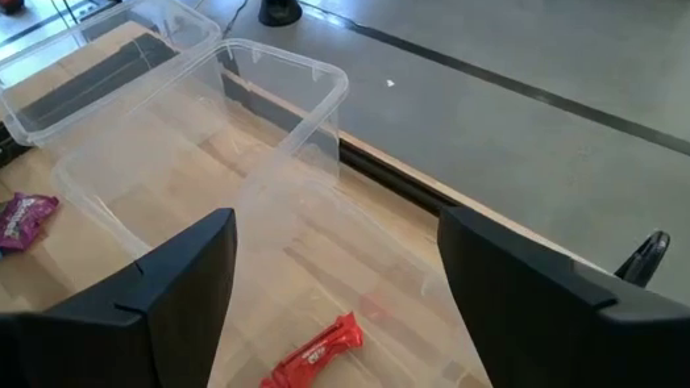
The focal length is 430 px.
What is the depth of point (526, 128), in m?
1.768
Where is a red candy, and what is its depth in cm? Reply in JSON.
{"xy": [296, 370], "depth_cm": 38.2}
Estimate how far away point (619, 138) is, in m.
1.684
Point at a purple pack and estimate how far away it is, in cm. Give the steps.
Location: (15, 229)
Endpoints: (2, 247), (39, 194)
Span in pixels = √((39 - 2)² + (247 - 194)²) = 65 px
Actual span ≈ 7.7 cm
Distance from the camera = focal length · actual span / span in pixels = 430 · 7.7 / 65 = 50.9 cm
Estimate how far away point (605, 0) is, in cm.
233.8
